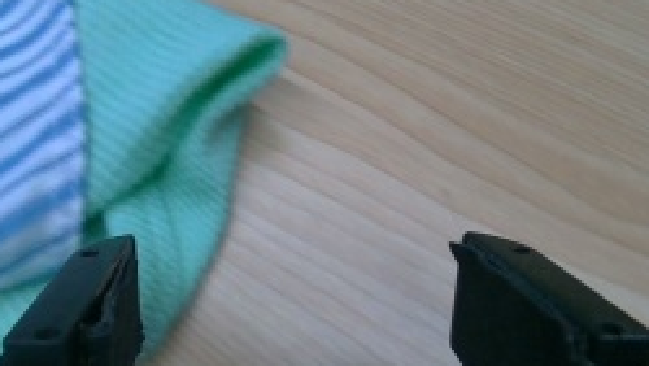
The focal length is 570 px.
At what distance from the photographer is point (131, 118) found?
5.05 inches

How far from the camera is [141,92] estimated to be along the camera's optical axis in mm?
130

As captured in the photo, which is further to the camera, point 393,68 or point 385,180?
point 393,68

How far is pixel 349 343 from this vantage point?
12.5cm

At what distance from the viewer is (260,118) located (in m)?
0.159

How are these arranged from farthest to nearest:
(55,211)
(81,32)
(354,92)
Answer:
(354,92)
(81,32)
(55,211)

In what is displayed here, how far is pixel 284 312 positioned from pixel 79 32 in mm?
87

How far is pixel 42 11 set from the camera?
0.464 ft

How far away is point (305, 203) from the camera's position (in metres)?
0.145

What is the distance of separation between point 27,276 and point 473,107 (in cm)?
12.7

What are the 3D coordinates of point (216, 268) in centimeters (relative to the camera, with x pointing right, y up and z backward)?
(-2.6, -2.0, -13.1)

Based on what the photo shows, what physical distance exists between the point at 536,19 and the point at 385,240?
98 millimetres

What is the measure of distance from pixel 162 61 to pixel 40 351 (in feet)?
0.291

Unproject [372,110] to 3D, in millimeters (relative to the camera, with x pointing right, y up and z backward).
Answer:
(13, 20, -165)

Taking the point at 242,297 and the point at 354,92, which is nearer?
the point at 242,297

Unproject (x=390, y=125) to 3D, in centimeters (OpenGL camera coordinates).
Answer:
(1.8, 1.6, -16.2)

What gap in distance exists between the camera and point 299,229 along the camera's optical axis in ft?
0.460

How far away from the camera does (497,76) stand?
0.581ft

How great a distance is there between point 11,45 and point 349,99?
3.59 inches

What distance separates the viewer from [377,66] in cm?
17.5

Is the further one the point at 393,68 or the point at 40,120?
the point at 393,68

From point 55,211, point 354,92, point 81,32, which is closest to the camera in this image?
point 55,211

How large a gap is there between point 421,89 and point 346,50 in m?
0.026
